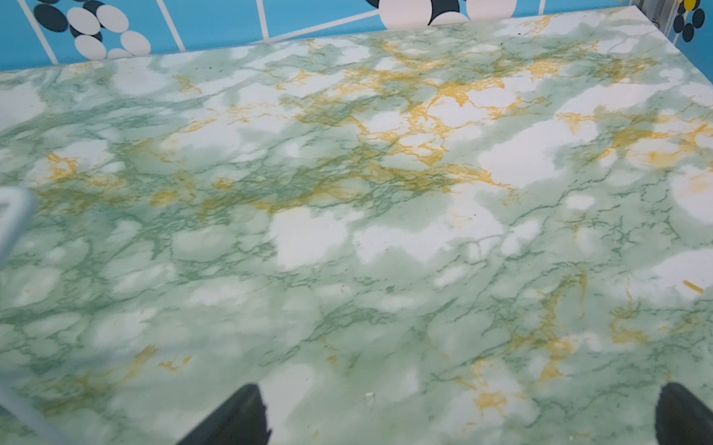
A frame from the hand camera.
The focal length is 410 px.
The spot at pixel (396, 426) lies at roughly 0.176 m from the camera.
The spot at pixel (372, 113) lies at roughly 0.305 m from the camera.
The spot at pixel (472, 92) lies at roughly 0.298 m from the camera.
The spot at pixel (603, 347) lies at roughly 0.169 m from the camera.
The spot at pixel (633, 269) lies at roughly 0.186 m from the camera.
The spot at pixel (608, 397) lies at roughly 0.158 m from the camera.
